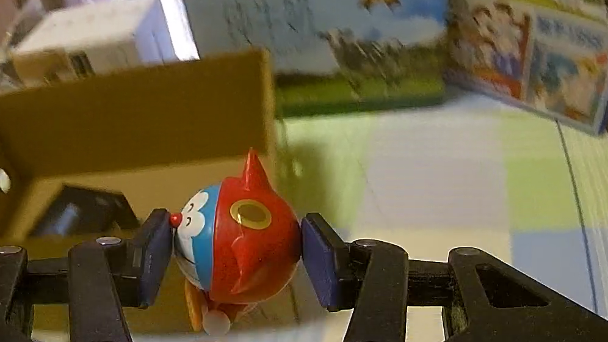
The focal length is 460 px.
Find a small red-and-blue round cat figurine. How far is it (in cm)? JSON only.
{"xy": [236, 234], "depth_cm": 12.3}
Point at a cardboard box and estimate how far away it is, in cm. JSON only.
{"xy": [348, 3], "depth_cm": 43.6}
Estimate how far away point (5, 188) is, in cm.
48.2
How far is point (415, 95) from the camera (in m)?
0.487
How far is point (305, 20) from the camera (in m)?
0.454
